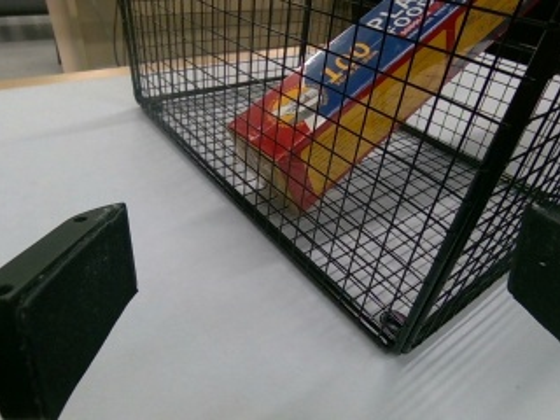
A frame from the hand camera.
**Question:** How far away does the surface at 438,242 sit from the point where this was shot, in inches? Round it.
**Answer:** 9 in

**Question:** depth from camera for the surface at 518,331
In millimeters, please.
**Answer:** 188 mm

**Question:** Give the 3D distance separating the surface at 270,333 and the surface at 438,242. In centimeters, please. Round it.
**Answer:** 13 cm

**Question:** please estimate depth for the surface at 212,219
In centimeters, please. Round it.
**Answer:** 23 cm

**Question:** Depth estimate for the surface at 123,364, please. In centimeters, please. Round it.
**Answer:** 16 cm

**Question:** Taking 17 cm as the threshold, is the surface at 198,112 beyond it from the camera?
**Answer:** yep

